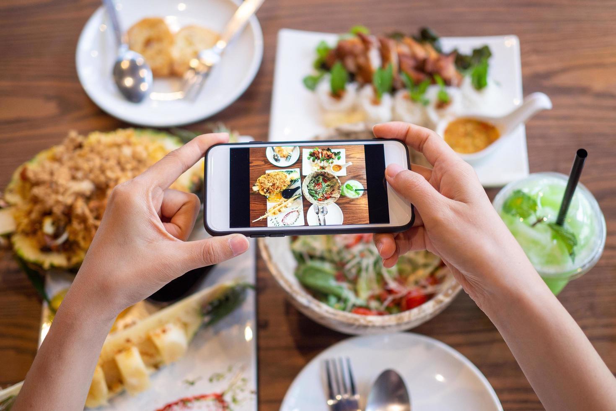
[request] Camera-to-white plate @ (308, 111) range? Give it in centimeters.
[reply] 61.0 cm
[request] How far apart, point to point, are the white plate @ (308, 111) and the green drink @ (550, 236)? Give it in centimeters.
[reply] 28.7 cm
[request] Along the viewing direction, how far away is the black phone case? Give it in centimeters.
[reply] 38.6 cm
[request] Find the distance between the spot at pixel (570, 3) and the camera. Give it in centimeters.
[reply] 66.3 cm
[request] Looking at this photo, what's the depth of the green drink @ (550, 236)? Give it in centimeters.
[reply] 44.8 cm
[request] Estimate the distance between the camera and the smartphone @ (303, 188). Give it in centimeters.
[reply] 39.8 cm
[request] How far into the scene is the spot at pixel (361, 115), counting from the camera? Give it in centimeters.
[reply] 60.3 cm
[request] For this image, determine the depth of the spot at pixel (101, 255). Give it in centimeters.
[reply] 37.5 cm
